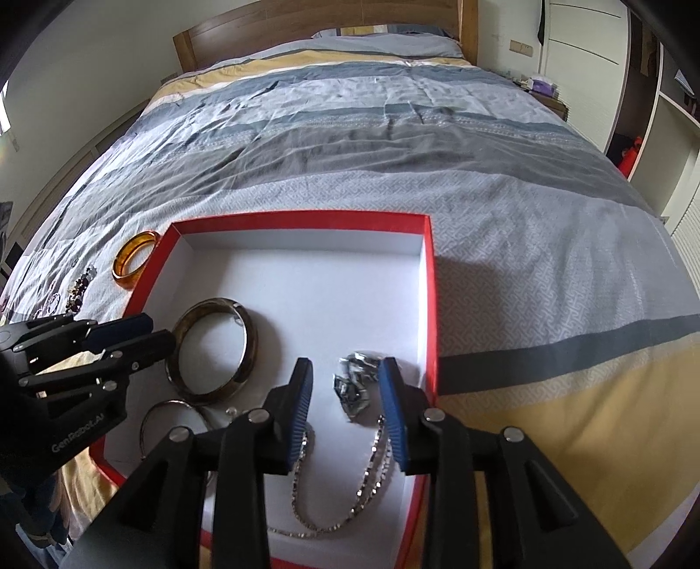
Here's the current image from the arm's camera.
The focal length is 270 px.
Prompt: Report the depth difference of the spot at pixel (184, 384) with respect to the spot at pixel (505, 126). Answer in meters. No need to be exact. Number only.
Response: -0.18

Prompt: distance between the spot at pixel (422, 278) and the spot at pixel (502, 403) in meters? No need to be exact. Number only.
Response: 0.09

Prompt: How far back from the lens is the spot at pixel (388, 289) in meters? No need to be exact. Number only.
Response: 0.17

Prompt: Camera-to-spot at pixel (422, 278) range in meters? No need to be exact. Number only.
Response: 0.16

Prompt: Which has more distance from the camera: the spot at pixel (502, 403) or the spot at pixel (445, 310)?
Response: spot at pixel (445, 310)

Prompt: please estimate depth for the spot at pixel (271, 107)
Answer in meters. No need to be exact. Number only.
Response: 0.47

